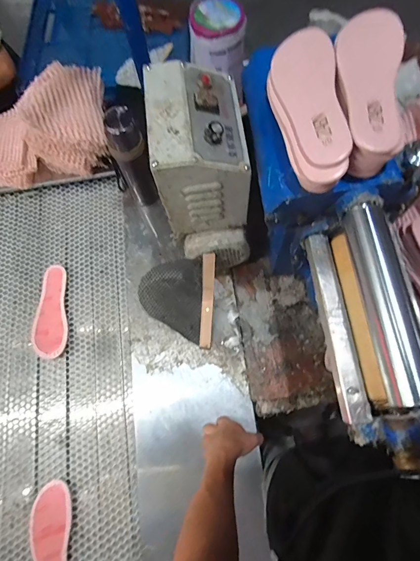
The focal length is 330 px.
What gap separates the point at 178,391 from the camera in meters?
0.706

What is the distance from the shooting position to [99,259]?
33.39 inches

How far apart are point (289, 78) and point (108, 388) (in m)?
0.695

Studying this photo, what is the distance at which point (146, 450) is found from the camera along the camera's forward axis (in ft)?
2.178

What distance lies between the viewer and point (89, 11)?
1.065 metres

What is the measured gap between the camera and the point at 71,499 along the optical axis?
0.678m

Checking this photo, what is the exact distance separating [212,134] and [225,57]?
1.583ft

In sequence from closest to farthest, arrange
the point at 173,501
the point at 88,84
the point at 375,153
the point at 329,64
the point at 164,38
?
1. the point at 375,153
2. the point at 329,64
3. the point at 173,501
4. the point at 88,84
5. the point at 164,38

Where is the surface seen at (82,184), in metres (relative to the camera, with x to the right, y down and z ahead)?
(-0.361, -0.270, 0.922)

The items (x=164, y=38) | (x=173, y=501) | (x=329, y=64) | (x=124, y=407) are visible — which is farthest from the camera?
(x=164, y=38)

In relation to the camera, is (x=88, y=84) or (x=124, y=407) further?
(x=88, y=84)

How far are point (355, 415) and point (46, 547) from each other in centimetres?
65.7

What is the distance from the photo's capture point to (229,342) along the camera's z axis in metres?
0.719

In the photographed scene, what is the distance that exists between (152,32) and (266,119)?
2.703ft

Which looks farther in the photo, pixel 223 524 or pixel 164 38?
pixel 164 38

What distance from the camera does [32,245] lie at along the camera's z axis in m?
0.871

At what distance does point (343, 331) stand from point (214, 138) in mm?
325

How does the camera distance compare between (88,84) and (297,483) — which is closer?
(297,483)

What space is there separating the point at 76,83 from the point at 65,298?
1.735 ft

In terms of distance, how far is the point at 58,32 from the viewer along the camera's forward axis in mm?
1078

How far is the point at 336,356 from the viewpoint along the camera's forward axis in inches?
17.84

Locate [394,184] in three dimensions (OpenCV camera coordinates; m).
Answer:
(0.242, -0.125, 0.428)

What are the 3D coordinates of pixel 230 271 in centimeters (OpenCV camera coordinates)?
(4.8, -2.0, 77.0)
